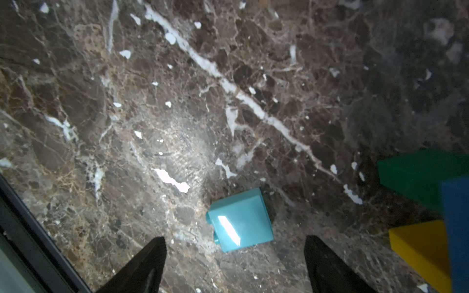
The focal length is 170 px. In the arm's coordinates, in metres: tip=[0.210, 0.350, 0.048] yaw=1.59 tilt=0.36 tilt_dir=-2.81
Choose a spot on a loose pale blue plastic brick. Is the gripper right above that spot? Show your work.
Loose pale blue plastic brick: pixel (240, 219)
Spot straight below the gripper: (235, 226)
Gap right in the image ≈ 0.002 m
Gap up in the image ≈ 0.005 m
Image right, in the arm's axes = (cos(yaw), sin(yaw)) = (cos(1.59), sin(1.59)) = (-0.019, 1.000)
Image up, in the arm's axes = (-sin(yaw), cos(yaw)) = (-1.000, -0.019)
Move = gap right × image right + gap up × image up = 0.002 × (-0.019, 1.000) + 0.005 × (-1.000, -0.019) = (-0.005, 0.002) m
Goal = tip + move = (0.210, 0.350) + (-0.005, 0.002) = (0.205, 0.352) m
Distance to move = √((-0.005)² + 0.002²) = 0.005 m
Lined up (within 0.02 m)? 0.005 < 0.02, so yes
